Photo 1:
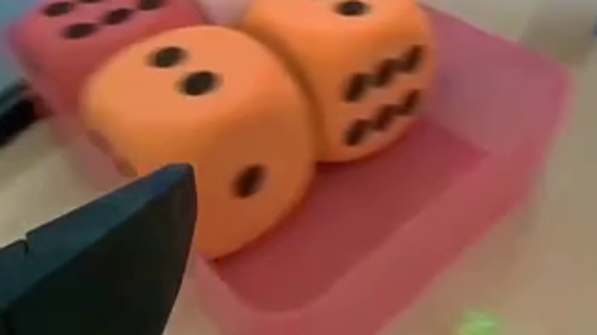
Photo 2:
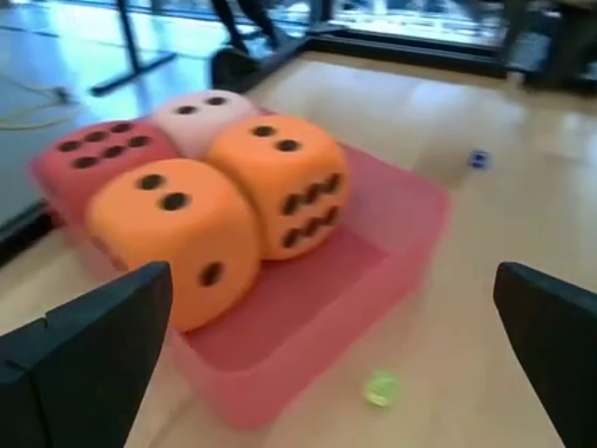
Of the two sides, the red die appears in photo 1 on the left.
